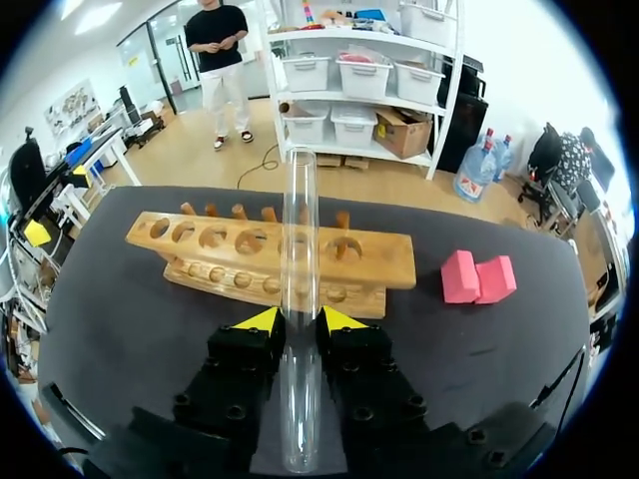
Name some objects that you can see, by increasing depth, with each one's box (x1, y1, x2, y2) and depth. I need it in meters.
wooden test tube rack: [126, 208, 416, 318], 0.127 m
pink block: [441, 250, 480, 303], 0.155 m
white plastic storage bin: [396, 62, 445, 105], 0.853 m
white plastic storage bin: [336, 60, 393, 100], 0.891 m
white plastic storage bin: [282, 56, 330, 92], 0.979 m
large plastic water bottle: [453, 137, 497, 203], 1.035 m
white metal shelf: [278, 80, 445, 116], 1.051 m
brown cardboard box: [374, 108, 432, 159], 1.121 m
white plastic storage bin: [330, 105, 377, 149], 1.215 m
white plastic storage bin: [283, 102, 329, 144], 1.329 m
white metal shelf: [286, 130, 431, 167], 1.398 m

